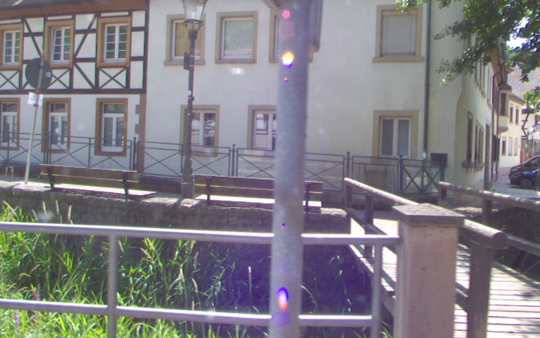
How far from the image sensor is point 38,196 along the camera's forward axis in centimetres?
834

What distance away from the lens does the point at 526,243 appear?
36.4 ft

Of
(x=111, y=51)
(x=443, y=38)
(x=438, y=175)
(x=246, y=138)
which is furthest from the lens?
(x=111, y=51)

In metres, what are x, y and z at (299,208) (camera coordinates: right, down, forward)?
(0.47, 0.60, 7.57)

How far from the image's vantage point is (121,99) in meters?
16.1

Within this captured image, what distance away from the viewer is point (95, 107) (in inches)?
648

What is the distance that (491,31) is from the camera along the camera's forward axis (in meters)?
9.09

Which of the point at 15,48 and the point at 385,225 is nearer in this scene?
the point at 385,225

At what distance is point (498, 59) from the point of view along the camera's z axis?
9477 millimetres

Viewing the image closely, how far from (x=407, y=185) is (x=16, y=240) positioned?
8396 mm

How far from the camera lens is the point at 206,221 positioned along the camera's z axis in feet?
24.4

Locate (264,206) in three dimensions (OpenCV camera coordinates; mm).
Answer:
(-86, 575, 7568)

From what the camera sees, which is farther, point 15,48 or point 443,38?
point 15,48

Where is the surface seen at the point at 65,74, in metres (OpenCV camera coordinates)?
(-7.28, -3.25, 16.75)

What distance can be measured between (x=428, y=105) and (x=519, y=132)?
120 feet

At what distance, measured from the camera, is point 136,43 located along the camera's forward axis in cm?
1583

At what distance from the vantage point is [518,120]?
43.8 metres

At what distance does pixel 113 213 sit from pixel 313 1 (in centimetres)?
658

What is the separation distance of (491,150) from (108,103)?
20.5 meters

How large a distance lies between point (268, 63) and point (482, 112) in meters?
10.2

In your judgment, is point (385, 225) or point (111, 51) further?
point (111, 51)

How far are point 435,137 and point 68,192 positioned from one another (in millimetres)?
9583

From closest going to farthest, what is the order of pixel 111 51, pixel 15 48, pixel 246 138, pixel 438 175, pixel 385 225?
pixel 385 225
pixel 438 175
pixel 246 138
pixel 111 51
pixel 15 48
